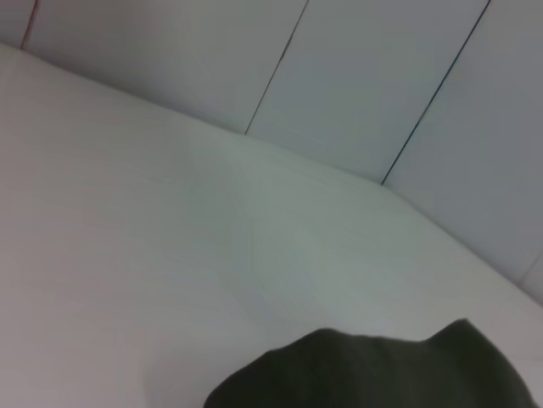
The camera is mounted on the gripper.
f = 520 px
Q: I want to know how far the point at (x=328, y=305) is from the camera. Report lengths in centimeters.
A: 47.6 centimeters.
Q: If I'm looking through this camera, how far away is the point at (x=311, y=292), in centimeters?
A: 48.1 centimeters.
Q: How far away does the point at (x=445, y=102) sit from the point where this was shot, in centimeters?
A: 111.1 centimeters.
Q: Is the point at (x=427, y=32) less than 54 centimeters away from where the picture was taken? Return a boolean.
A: False
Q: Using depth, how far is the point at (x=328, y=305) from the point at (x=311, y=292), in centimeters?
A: 1.9 centimeters.
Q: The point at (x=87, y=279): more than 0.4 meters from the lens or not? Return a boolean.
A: False
